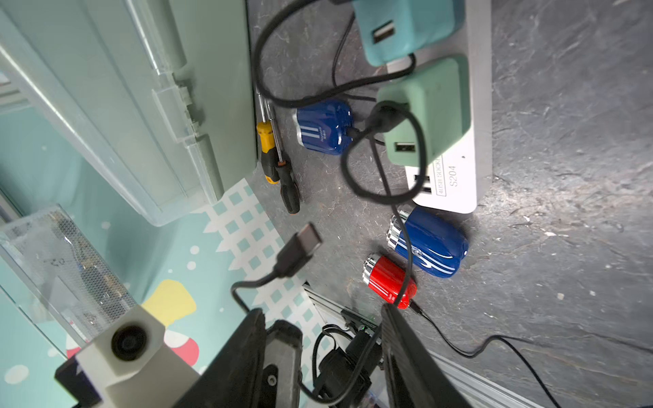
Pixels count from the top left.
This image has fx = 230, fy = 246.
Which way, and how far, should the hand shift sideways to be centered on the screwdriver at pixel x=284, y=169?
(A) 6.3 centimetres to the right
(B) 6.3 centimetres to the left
B
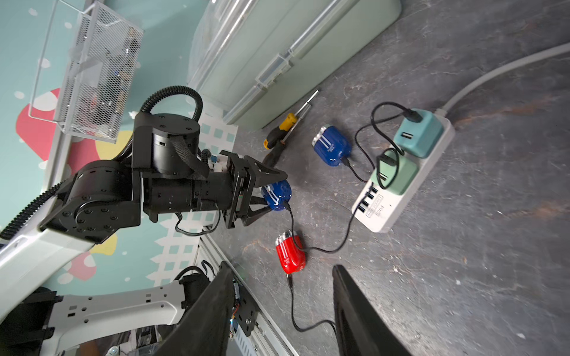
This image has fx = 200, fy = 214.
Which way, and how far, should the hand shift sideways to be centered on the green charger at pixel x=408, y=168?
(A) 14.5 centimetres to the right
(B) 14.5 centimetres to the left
A
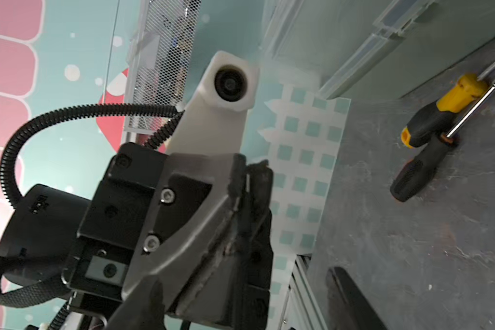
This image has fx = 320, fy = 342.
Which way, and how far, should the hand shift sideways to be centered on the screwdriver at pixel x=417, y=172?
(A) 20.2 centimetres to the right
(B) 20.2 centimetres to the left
A
